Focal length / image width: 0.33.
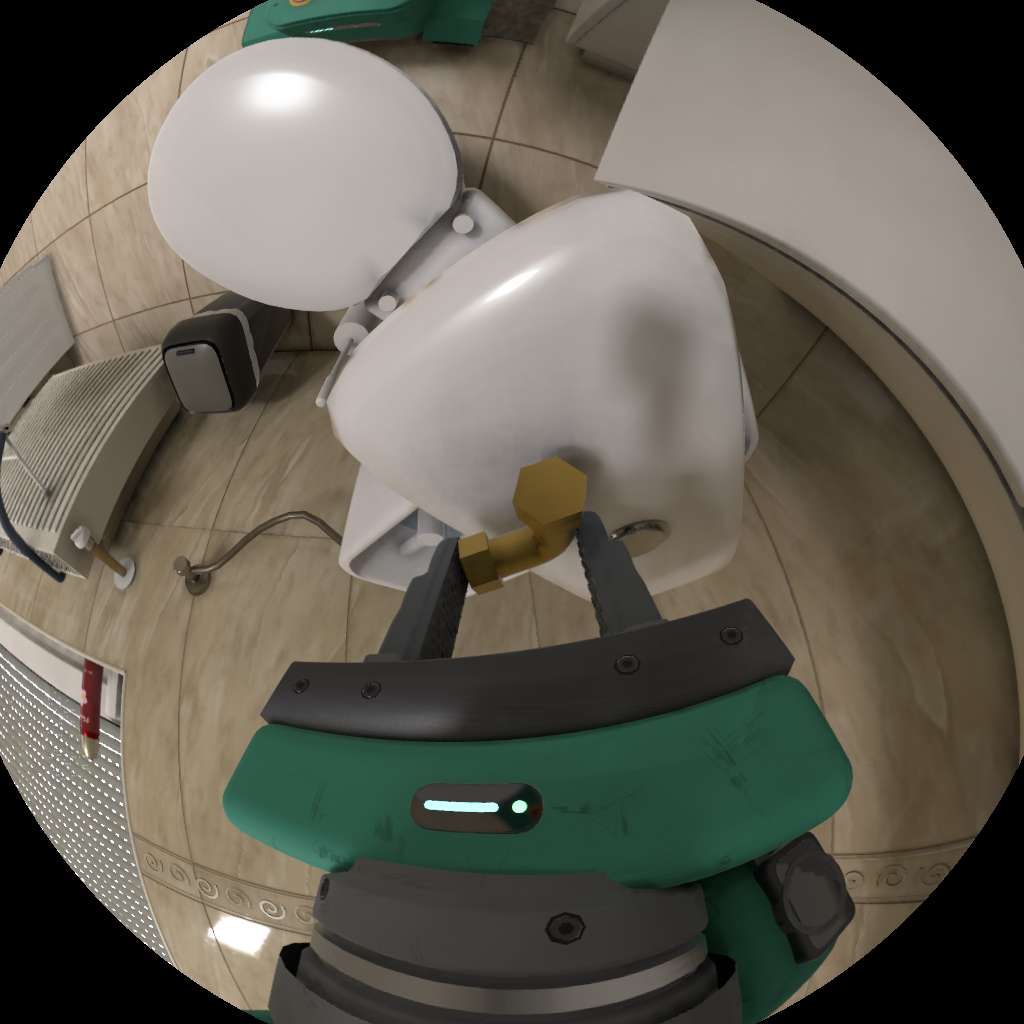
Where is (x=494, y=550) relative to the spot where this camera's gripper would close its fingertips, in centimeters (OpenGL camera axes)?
(-1.1, -0.1, 1.3)

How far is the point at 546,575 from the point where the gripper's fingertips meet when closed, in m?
0.122

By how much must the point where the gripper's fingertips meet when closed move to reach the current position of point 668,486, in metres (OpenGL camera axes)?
(0.081, 0.028, -0.020)

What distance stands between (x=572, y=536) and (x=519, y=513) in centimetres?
3.0

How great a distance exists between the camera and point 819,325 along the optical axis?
256 mm

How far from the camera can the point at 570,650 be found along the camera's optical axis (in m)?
0.060

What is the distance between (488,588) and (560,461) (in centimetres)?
6.3

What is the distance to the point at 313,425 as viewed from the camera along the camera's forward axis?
0.654 meters

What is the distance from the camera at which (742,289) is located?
1.204 feet

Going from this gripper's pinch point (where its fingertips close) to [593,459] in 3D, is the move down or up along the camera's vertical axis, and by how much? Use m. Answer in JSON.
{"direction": "up", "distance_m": 0.038}

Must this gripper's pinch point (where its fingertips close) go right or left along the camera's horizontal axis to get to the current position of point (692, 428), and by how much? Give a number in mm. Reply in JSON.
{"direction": "right", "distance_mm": 77}

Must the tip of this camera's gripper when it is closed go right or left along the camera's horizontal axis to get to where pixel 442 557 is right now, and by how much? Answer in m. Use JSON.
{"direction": "left", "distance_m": 0.032}

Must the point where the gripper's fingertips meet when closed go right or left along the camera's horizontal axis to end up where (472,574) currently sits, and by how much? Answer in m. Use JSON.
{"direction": "left", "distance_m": 0.020}

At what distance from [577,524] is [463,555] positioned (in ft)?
0.163

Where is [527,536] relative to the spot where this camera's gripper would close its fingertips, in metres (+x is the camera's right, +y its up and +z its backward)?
(0.003, 0.004, 0.012)

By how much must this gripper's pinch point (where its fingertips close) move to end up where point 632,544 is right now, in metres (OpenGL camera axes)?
(0.076, -0.007, -0.065)

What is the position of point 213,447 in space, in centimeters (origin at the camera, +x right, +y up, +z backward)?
(-67.0, 14.5, -55.1)

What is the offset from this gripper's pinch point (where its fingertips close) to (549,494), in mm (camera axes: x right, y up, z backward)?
(8, 20, 43)

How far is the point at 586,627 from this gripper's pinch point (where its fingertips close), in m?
0.467

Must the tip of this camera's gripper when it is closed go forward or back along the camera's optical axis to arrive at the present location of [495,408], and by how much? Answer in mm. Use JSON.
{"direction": "back", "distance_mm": 34}
